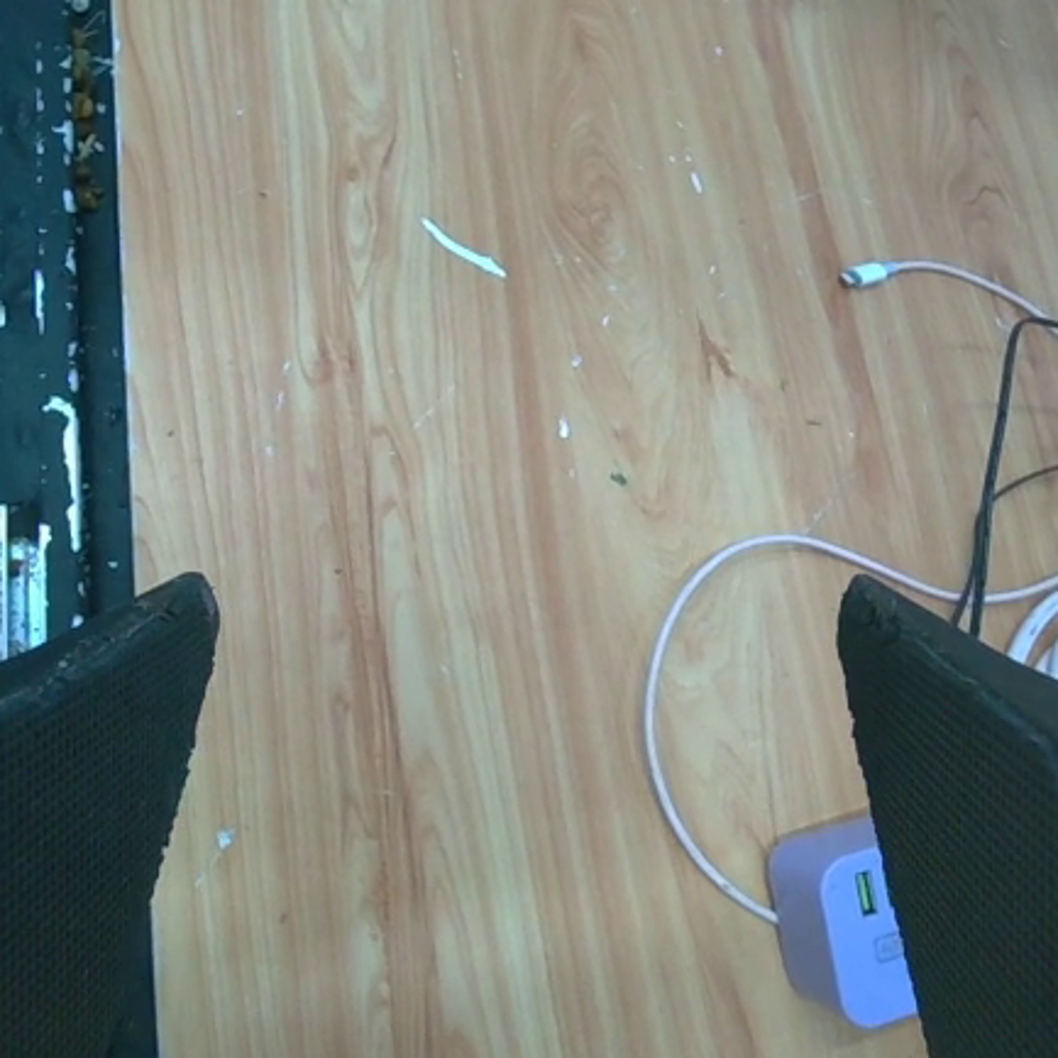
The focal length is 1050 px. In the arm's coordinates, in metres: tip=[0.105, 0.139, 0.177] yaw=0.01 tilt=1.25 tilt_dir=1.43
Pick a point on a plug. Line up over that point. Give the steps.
Plug: pixel (829, 893)
Going straight down, the gripper lands at: (304, 724)
Error right in the picture ≈ 0.148 m
Error up in the picture ≈ -0.045 m
Picture right, in the arm's axes = (cos(yaw), sin(yaw)) = (cos(0.01), sin(0.01)) = (1.000, 0.010)
Picture up, in the arm's axes = (-sin(yaw), cos(yaw)) = (-0.010, 1.000)
Move = error right * picture right + error up * picture up = 0.148 * (1.000, 0.010) + (-0.045) * (-0.010, 1.000) = (0.148, -0.044) m
Goal = tip + move = (0.105, 0.139) + (0.148, -0.044) = (0.253, 0.095) m
Distance to move = sqrt(0.148^2 + (-0.044)^2) = 0.154 m
Already lined up (within 0.02 m)? 0.154 >= 0.02, so no
